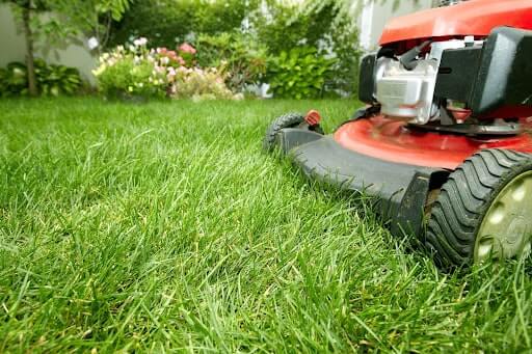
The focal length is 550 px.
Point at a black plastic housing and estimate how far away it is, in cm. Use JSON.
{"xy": [367, 79], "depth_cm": 143.6}
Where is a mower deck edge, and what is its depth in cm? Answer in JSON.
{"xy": [365, 177], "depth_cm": 119.6}
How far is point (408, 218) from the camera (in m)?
1.05
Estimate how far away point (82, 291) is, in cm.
90.3
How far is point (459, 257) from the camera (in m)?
0.98
